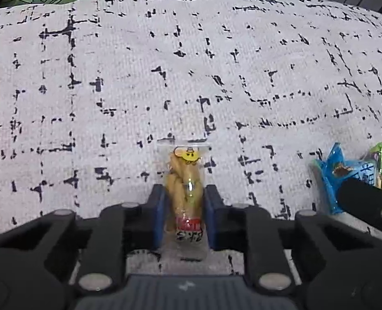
Quick check: how far is pixel (253,161) from pixel (198,253)?
(A) 0.101 meters
(B) 0.158 meters
(C) 0.065 meters
(D) 0.041 meters
Answer: (C)
Quick check: how far is pixel (267,33) from pixel (264,4)?
(A) 0.019 meters
(B) 0.041 meters
(C) 0.009 meters
(D) 0.088 meters
Answer: (B)
Quick check: how far is pixel (269,88) from pixel (380,223)?
(A) 0.126 meters
(B) 0.273 meters
(C) 0.027 meters
(D) 0.058 meters
Answer: (A)
